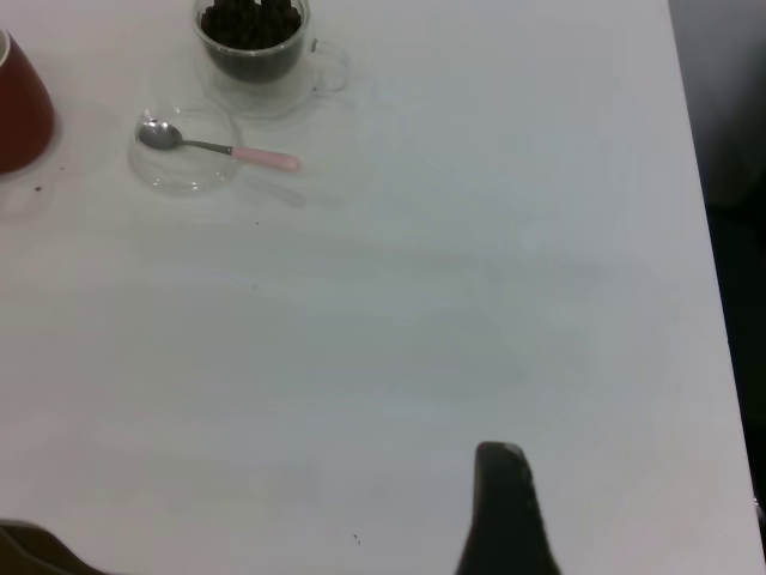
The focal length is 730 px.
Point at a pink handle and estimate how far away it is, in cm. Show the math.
Location: (275, 161)
Opposite edges: (231, 152), (299, 165)
Size in pixels = √((299 − 231)² + (165 − 152)²) = 69 px
Physical size ≈ 5.4 cm
Distance = focal length × physical size / size in pixels = 730 × 5.4 / 69 = 57.1 cm
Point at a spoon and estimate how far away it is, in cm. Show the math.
Location: (158, 134)
Opposite edges: (138, 129), (293, 171)
Size in pixels = √((293 − 138)² + (171 − 129)²) = 161 px
Physical size ≈ 12.7 cm
Distance = focal length × physical size / size in pixels = 730 × 12.7 / 161 = 57.6 cm
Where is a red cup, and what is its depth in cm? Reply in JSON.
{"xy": [25, 101], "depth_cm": 52.5}
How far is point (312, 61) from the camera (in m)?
0.617
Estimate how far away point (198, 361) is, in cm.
48.6
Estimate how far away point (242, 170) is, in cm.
56.1
